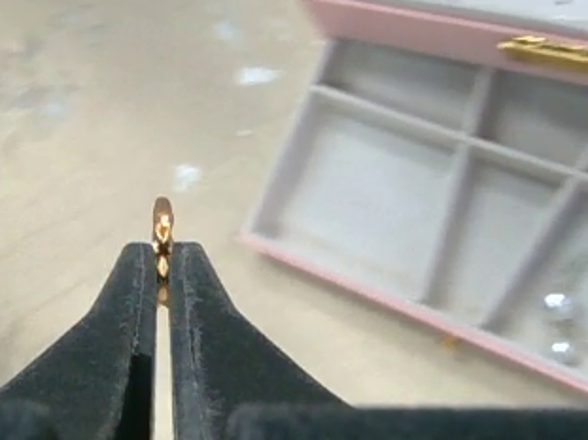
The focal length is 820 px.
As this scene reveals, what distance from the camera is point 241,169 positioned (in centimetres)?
45.7

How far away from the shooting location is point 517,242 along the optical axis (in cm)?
40.0

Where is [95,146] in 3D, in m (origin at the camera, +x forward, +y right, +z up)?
(0.489, -0.122, 0.045)

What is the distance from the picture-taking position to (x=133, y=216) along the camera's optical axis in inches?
18.49

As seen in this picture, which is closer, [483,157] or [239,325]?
[239,325]

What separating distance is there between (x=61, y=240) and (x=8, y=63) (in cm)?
13.6

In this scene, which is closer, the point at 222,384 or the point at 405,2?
the point at 222,384

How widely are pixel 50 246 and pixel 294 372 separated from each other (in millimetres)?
421

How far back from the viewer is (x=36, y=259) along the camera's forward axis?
1.581 feet

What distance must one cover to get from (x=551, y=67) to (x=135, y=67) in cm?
24.5

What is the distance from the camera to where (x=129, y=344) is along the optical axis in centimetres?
9.4

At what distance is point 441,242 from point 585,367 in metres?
0.080

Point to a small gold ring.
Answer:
(163, 218)

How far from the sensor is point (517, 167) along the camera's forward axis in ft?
1.312

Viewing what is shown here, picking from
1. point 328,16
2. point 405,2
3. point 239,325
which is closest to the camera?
point 239,325

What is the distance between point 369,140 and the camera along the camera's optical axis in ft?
1.416

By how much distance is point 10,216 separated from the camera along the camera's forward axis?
0.495 metres

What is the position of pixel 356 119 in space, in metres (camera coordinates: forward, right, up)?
(0.435, 0.031, 0.053)
